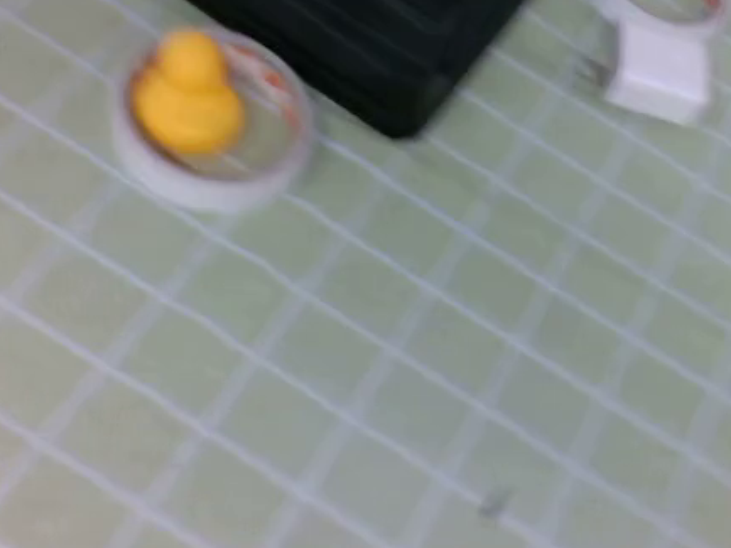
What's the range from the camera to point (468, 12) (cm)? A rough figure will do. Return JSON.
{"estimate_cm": 51}
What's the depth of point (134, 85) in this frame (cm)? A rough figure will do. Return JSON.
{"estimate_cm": 48}
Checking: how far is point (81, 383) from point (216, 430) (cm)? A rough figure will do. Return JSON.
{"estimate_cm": 6}
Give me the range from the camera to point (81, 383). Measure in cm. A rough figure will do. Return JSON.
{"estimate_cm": 42}
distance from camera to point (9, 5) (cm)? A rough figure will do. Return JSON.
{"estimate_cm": 50}
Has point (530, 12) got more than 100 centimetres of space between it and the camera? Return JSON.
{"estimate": false}
